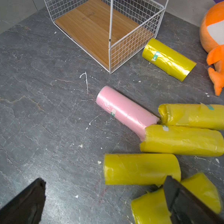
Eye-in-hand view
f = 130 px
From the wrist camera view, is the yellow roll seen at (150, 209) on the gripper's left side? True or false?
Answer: false
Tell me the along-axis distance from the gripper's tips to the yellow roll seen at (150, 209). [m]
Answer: 0.050 metres
